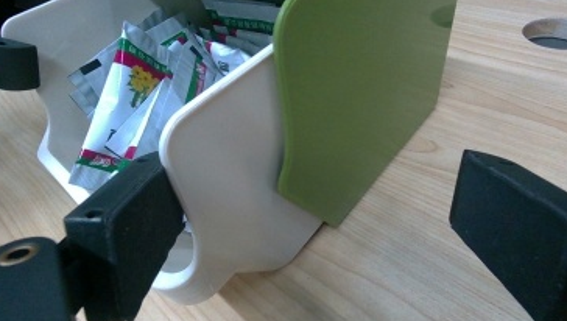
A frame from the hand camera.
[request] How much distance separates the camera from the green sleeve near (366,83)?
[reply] 13.9 centimetres
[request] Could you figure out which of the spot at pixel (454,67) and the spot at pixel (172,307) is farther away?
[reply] The spot at pixel (454,67)
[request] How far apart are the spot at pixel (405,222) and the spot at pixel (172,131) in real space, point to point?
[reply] 14.5 centimetres
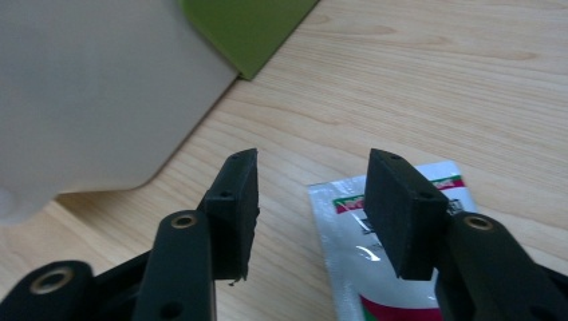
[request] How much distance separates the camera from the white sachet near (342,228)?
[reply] 13.1 centimetres
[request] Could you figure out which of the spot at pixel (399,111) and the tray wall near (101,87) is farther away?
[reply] The spot at pixel (399,111)
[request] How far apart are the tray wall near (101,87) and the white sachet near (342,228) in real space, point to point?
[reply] 11.6 centimetres
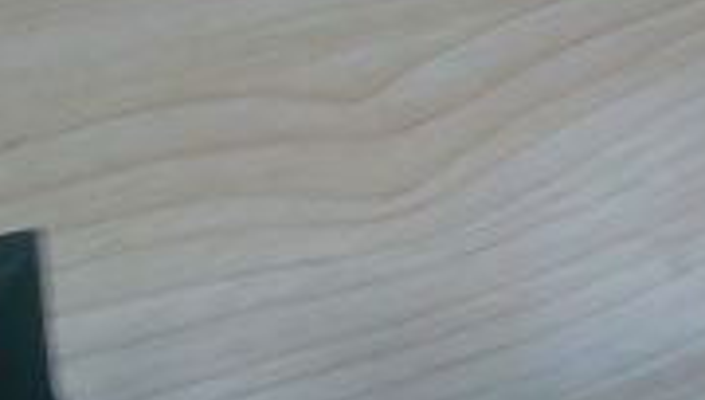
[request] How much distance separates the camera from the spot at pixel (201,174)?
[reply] 15.7 centimetres
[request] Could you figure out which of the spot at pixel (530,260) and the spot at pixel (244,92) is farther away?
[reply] The spot at pixel (244,92)
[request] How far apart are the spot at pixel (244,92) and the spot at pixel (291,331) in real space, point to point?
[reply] 5.6 centimetres
